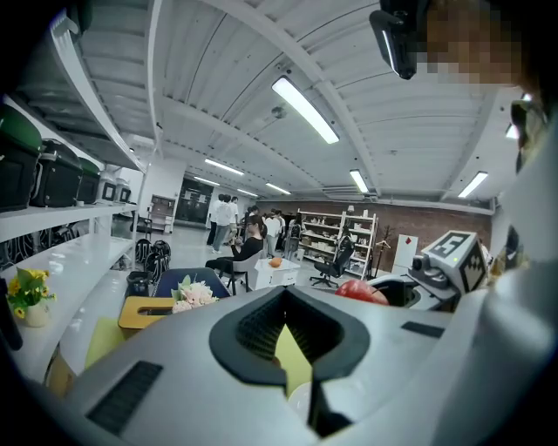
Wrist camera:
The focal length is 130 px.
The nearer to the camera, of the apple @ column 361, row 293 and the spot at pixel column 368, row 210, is the apple @ column 361, row 293.
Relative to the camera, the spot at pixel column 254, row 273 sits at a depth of 6 feet.
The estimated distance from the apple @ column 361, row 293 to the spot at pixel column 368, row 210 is 16 feet.
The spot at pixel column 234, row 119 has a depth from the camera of 7 feet.
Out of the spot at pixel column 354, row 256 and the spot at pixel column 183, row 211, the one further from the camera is the spot at pixel column 183, row 211.
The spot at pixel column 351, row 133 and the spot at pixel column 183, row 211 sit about 20 feet from each other.
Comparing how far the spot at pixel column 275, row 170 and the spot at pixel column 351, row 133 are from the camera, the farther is the spot at pixel column 275, row 170.
